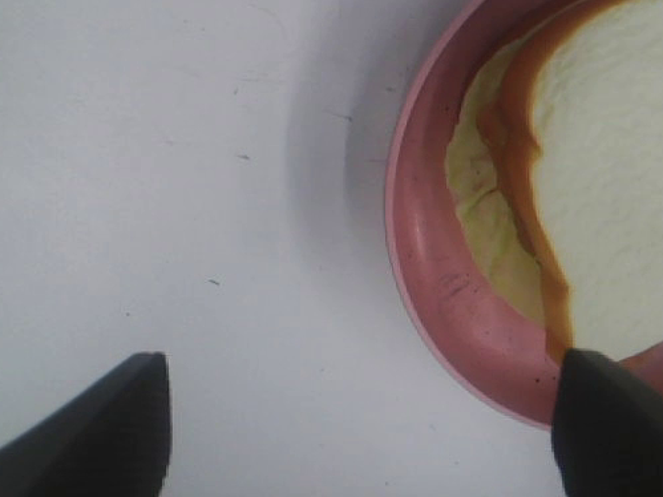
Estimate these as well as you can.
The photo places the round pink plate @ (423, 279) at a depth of twenty-eight centimetres.
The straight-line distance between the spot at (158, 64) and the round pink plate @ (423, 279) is fourteen centimetres.
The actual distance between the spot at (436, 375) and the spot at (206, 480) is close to eleven centimetres.
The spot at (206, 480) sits thirty centimetres from the camera.
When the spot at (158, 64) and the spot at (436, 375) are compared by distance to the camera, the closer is the spot at (158, 64).
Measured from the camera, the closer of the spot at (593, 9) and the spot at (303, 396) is the spot at (593, 9).
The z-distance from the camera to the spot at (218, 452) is thirty centimetres.
